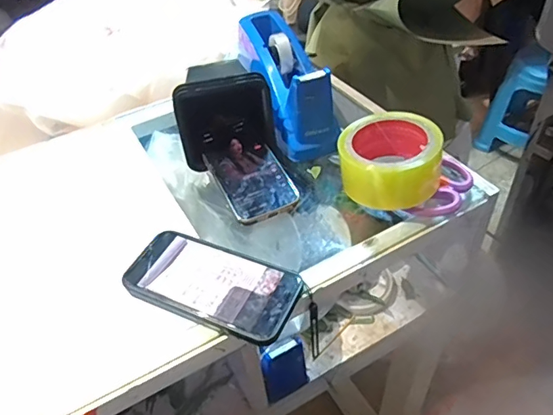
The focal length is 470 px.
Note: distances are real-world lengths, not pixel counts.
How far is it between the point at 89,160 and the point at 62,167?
40mm

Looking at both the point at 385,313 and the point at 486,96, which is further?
the point at 486,96

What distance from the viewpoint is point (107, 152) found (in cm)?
63.5

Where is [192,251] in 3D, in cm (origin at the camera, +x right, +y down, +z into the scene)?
(-8.2, 4.3, 46.2)

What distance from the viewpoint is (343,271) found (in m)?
0.449

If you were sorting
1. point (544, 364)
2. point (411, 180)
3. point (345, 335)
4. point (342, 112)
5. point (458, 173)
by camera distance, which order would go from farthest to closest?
point (544, 364), point (342, 112), point (345, 335), point (458, 173), point (411, 180)

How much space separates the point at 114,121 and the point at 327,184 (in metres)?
0.315

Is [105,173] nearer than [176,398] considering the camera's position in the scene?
No

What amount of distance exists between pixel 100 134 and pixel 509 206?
801mm

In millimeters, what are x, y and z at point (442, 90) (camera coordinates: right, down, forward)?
(295, -207, 843)

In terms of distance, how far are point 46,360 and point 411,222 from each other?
14.64 inches

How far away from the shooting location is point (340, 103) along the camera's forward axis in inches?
26.79

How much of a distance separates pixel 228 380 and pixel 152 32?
74.4 cm

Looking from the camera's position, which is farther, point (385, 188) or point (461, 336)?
point (461, 336)

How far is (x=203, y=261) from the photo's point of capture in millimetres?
455

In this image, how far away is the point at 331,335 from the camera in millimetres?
580

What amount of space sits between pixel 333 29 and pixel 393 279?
446mm

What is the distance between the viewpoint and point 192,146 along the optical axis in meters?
0.536

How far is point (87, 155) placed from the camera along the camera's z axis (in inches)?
25.22

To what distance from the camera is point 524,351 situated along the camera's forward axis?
87.7cm

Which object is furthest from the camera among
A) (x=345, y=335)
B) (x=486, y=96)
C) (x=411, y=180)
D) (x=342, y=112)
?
(x=486, y=96)

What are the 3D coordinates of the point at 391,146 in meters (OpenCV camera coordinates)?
(0.126, -0.068, 0.522)

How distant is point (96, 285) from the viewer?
0.496 metres
